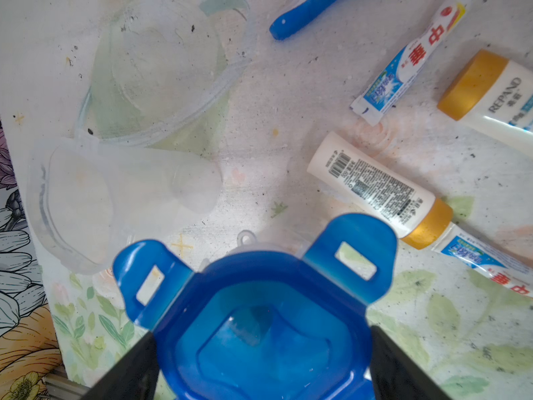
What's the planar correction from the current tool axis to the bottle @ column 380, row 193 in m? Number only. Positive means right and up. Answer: 0.097, 0.015
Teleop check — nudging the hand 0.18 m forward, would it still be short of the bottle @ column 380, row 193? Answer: no
